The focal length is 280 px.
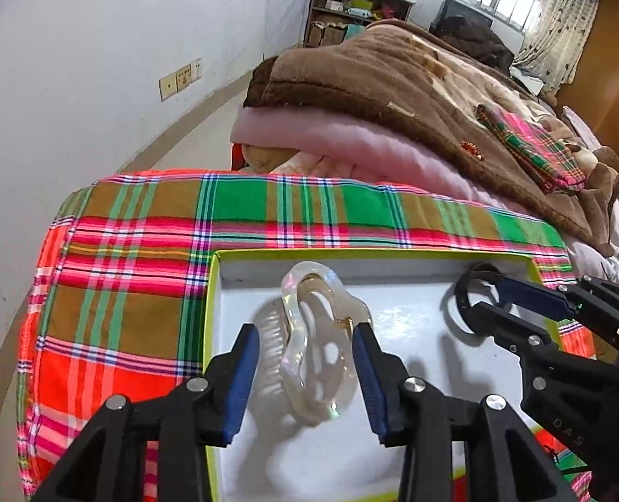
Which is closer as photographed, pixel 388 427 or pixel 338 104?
pixel 388 427

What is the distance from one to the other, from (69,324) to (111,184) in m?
0.137

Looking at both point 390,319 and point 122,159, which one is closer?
point 390,319

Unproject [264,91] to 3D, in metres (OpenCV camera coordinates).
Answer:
(-0.063, -0.226, 0.349)

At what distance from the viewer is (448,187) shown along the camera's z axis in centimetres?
36.5

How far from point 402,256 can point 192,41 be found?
1124 mm

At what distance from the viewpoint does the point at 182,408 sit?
63 mm

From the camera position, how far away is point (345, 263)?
187 millimetres

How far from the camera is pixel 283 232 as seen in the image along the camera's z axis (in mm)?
216

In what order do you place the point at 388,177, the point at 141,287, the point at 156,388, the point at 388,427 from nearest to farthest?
the point at 388,427
the point at 156,388
the point at 141,287
the point at 388,177

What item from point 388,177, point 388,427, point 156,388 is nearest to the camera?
point 388,427

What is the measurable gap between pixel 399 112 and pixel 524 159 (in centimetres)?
38.0

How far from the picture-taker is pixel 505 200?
0.374 metres

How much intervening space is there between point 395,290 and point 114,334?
0.665 ft

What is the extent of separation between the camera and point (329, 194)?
24.0 cm

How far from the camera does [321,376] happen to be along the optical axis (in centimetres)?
16.2

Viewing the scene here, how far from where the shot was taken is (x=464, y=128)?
456mm

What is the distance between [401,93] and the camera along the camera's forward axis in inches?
14.90

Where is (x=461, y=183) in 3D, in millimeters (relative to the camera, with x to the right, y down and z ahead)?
(225, -101, 367)

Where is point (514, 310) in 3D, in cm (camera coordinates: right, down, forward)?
(19.3, 5.4, 20.9)

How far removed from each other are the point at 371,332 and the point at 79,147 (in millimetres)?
878

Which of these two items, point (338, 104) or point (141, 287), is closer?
point (141, 287)

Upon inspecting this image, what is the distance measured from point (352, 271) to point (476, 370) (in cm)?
12.7
